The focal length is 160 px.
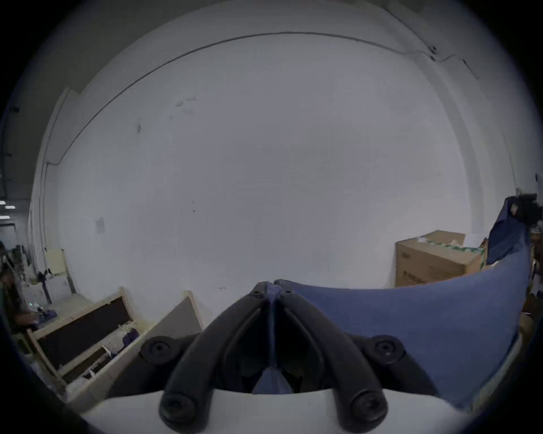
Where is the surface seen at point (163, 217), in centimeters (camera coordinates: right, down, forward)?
(-78.4, 0.2, 100.4)

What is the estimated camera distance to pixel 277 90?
0.92 metres

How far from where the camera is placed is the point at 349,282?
0.93m

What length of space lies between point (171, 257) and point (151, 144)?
93.7 centimetres

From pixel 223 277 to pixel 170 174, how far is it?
2.691ft

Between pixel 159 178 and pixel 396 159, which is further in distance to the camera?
pixel 159 178

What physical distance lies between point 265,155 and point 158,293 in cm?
137.1

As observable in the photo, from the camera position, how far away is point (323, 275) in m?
0.94

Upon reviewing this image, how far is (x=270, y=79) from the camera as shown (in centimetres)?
91.8

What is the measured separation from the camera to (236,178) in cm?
95.9

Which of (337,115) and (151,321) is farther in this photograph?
(151,321)

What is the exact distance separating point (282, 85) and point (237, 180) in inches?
31.23

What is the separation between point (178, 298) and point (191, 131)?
126.5 cm

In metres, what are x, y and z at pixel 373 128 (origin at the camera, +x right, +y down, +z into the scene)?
(0.723, -0.631, 0.880)

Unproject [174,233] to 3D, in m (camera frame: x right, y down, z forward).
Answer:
(-0.689, 0.112, 1.001)

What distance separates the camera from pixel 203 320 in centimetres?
100.6

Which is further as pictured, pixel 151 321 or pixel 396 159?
pixel 151 321

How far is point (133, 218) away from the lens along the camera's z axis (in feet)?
3.37

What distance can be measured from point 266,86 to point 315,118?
1.480 feet

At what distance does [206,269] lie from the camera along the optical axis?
0.99 m

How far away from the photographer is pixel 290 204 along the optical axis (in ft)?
3.09
